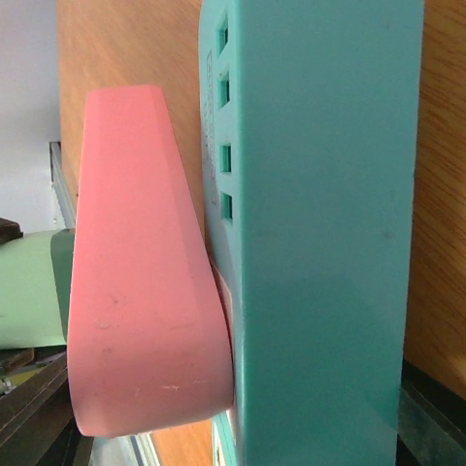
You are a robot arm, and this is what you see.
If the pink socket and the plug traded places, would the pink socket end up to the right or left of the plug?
left

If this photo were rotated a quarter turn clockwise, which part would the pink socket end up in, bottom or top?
top

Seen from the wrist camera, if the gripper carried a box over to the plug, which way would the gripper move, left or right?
left

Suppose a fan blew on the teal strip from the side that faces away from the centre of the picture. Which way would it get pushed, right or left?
left

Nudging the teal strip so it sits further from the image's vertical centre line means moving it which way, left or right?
right

